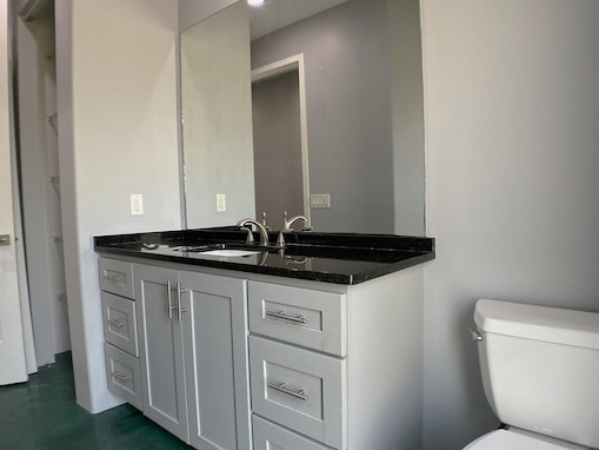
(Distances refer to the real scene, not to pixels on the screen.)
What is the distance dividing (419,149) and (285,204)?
744mm

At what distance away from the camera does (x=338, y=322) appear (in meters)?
1.06

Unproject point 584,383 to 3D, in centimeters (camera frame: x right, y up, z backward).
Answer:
(73, -40, -97)

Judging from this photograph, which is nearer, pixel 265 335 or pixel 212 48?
pixel 265 335

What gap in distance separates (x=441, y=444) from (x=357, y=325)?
0.74 m

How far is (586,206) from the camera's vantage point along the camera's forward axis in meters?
1.12

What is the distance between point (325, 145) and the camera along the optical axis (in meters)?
1.77

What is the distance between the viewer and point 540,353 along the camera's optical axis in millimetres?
1020

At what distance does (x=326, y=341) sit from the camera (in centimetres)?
108

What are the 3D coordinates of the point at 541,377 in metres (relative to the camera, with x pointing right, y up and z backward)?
(0.65, -0.41, -1.02)

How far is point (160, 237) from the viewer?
2225 mm

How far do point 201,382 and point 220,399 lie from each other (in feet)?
0.39

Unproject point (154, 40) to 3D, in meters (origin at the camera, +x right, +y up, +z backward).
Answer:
(-0.81, 1.03, -2.18)

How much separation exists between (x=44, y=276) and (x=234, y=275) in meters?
2.02

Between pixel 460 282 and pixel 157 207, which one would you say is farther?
pixel 157 207

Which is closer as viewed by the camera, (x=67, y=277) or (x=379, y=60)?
(x=379, y=60)

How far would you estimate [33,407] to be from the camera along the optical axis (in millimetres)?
2106

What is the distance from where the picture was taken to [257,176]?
6.71ft

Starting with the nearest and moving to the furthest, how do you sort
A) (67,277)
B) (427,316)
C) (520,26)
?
(520,26)
(427,316)
(67,277)

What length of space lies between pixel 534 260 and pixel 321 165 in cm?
95

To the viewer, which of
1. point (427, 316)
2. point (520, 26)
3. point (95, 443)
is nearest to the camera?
point (520, 26)

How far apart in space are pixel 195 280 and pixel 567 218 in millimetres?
1267

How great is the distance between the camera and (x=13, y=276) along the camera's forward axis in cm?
237
